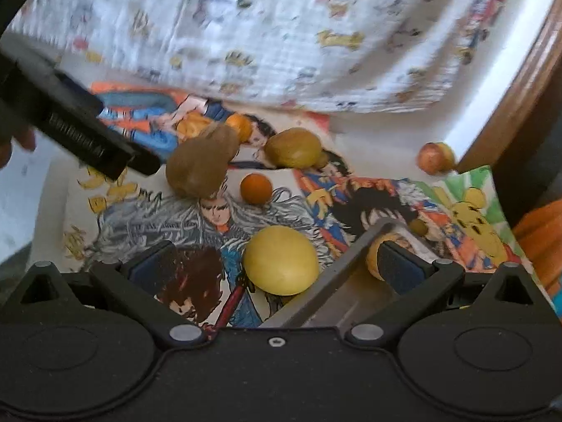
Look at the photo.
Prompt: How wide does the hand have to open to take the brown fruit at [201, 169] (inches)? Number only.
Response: 2.1

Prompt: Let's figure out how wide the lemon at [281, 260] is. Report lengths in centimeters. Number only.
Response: 5.6

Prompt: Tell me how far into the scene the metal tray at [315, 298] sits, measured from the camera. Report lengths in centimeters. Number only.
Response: 24.4

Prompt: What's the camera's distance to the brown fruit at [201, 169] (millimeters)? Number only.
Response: 275

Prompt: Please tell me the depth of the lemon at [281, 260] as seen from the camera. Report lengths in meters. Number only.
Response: 0.223

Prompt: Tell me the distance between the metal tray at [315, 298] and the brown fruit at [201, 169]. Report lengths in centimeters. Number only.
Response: 15.1

